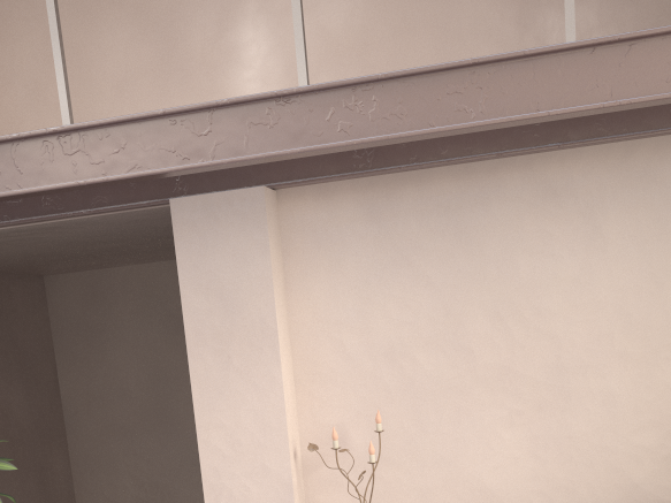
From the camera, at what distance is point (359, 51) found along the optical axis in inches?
251

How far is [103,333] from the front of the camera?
23.8 feet

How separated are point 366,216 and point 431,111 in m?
0.83

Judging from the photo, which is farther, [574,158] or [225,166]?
[574,158]

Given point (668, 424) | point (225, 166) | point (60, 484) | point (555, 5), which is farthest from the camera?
point (60, 484)

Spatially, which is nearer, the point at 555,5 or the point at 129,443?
the point at 555,5

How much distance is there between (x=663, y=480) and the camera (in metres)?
4.15

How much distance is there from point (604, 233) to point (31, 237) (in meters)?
2.66

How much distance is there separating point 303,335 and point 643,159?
57.8 inches

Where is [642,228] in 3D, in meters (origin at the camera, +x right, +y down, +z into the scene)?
(1.17, -0.07, 4.24)

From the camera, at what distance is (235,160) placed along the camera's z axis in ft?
12.5

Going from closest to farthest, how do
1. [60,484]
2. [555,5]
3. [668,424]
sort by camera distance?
1. [668,424]
2. [555,5]
3. [60,484]

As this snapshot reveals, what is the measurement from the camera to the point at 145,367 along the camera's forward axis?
7.19 metres

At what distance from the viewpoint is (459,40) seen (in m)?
6.27

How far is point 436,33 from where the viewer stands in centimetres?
630

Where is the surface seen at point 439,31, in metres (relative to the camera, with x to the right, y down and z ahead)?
(0.55, -1.12, 6.30)

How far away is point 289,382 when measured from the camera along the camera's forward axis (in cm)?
441

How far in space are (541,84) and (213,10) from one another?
3315 mm

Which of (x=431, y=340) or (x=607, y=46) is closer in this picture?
(x=607, y=46)

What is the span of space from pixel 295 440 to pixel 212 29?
2982mm

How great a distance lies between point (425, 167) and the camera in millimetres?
4394

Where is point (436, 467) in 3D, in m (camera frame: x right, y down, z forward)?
(0.43, 0.88, 4.34)

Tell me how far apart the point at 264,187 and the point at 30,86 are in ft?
9.72
